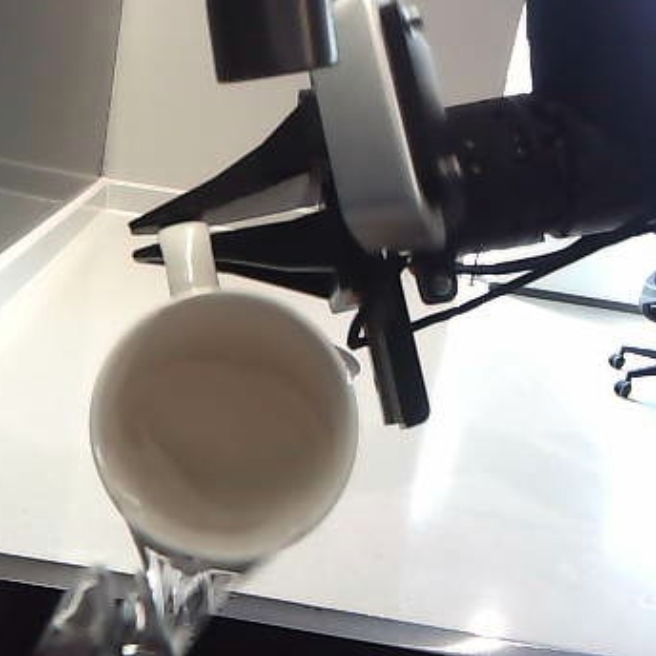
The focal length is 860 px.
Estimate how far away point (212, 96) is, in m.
1.372
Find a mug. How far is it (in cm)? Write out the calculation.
Location: (225, 416)
Edge pixels: (168, 552), (278, 302)
Size in the image = sqrt((278 - 168)^2 + (552 - 302)^2) = 273 px
Real size: about 8.7 cm
Distance = focal length * real size / size in the image = 860 * 8.7 / 273 = 27.4 cm
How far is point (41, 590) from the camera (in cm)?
47.1
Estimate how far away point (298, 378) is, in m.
0.290
